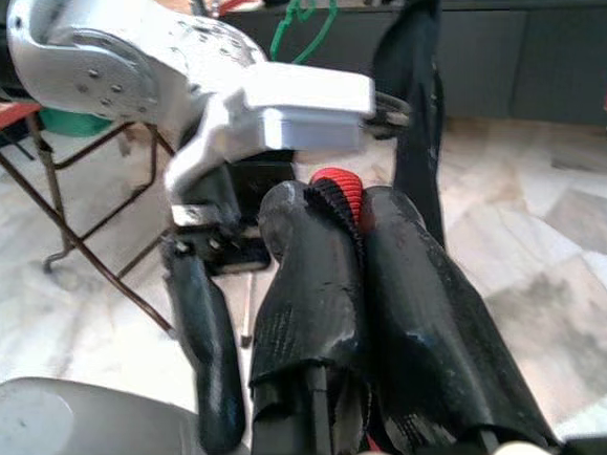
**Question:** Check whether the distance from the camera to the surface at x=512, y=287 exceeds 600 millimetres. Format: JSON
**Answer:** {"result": true}

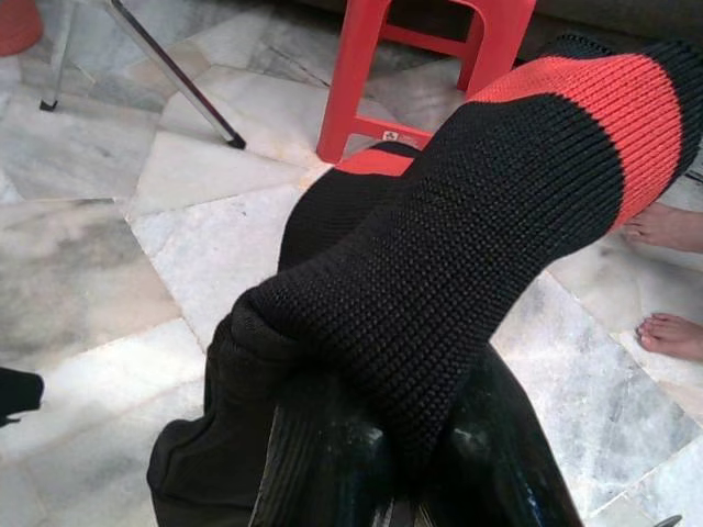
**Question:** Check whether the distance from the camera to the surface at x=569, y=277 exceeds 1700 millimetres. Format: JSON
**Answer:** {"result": false}

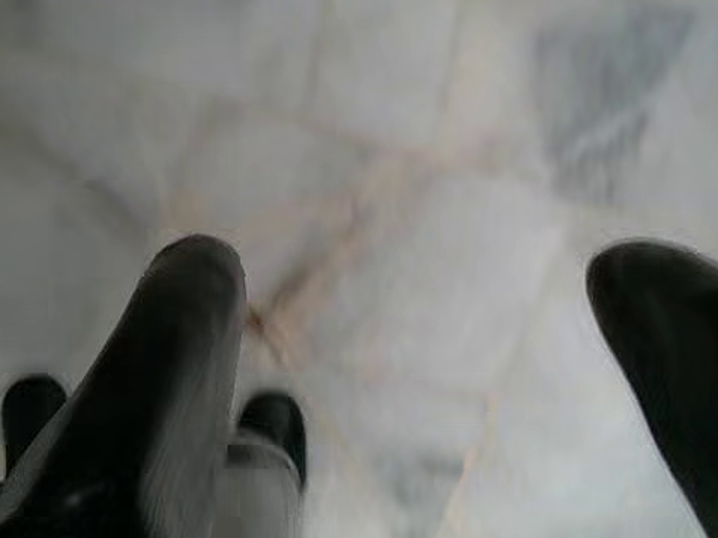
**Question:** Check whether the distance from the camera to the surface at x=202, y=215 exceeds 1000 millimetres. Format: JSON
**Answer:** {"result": false}

